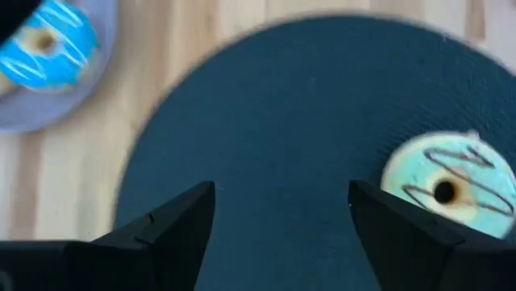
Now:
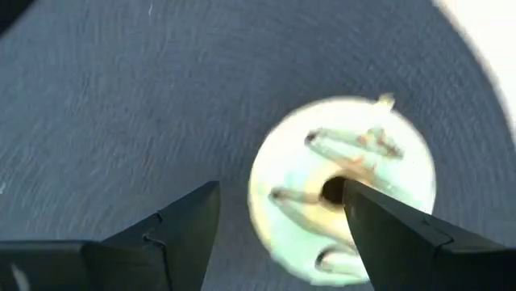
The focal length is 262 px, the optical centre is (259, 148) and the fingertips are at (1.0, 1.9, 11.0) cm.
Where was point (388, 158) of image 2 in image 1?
[482, 167]
